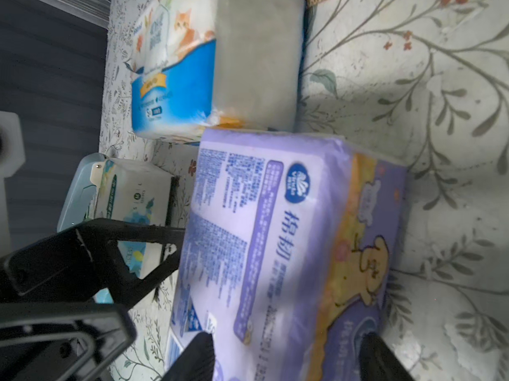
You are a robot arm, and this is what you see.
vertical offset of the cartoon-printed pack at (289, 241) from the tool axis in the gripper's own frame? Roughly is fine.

Go 3 centimetres up.

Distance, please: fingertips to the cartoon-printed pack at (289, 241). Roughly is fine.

Distance is 3 centimetres.

